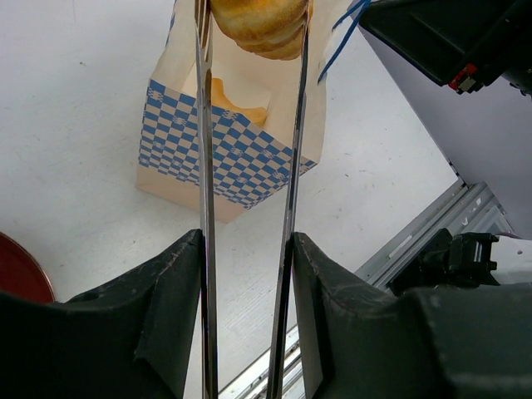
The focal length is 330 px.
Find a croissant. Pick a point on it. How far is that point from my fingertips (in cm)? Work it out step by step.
Where the fingertips would meet: at (248, 239), depth ≈ 14.9 cm
Croissant: at (264, 28), depth ≈ 17.7 cm
Forward = object depth - fingertip depth = 17.7 - 14.9 = 2.8 cm
Right of the fingertips ≈ 0.8 cm
Down from the fingertips ≈ -11.2 cm
Straight-line distance = √(forward² + right² + down²) = √(2.8² + 0.8² + (-11.2)²) = 11.6 cm
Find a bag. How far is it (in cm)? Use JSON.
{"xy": [252, 155], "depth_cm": 30.3}
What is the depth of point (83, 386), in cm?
5.6
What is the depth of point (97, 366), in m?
0.059
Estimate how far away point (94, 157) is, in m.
0.475
